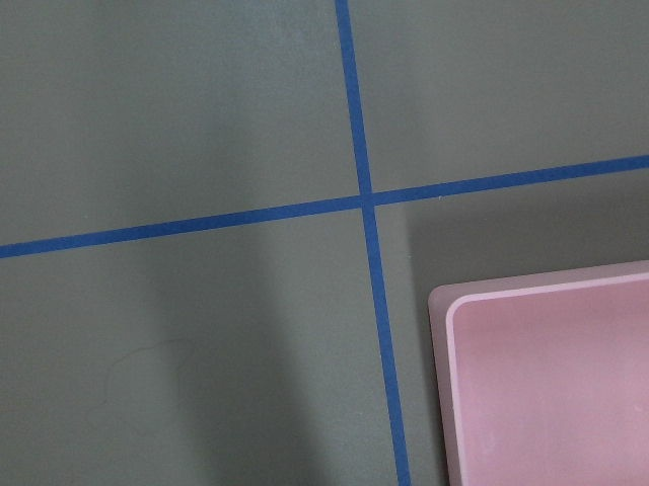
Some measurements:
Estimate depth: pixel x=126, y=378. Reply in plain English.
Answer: It's roughly 0.377 m from the lens.
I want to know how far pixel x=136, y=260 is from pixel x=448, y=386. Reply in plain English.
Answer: Roughly 0.253 m.
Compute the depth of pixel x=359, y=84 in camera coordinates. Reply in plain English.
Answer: Approximately 0.364 m.
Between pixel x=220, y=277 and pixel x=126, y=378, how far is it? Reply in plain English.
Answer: Looks like 0.112 m.
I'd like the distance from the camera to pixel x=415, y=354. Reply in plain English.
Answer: 0.371 m, roughly.
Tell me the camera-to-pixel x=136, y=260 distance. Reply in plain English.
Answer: About 0.373 m from the camera.
